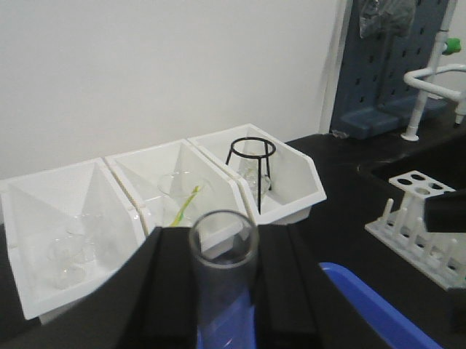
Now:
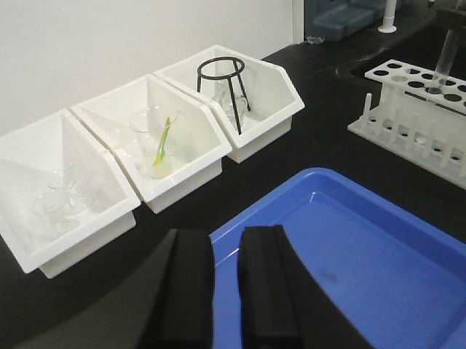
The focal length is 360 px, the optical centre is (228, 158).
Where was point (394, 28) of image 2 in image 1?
[416, 138]
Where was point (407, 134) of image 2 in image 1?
[423, 246]
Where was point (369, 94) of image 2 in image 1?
[391, 200]
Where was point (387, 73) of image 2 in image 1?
[411, 183]
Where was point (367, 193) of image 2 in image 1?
[381, 301]
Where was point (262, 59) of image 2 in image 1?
[288, 143]
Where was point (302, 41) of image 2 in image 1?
[327, 132]
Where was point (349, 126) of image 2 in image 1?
[366, 226]
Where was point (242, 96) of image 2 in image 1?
[266, 175]
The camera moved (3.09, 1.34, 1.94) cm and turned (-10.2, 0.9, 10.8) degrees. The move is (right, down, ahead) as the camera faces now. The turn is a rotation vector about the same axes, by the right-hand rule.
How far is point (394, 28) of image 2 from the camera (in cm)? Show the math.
Match in image 1: (416, 138)
Lens distortion: small
Corrected for the turn = (416, 138) rotated by (10.2, -0.9, -10.8) degrees = (402, 37)
Shift in y = 37 − 28 = 9 px, too small to triangulate
Estimated depth ≈ 94.3 cm
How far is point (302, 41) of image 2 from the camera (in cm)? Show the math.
Match in image 1: (327, 132)
Lens distortion: small
Corrected for the turn = (327, 132) rotated by (10.2, -0.9, -10.8) degrees = (311, 48)
Shift in x = 311 − 302 = 9 px, too small to triangulate
Estimated depth ≈ 96.1 cm
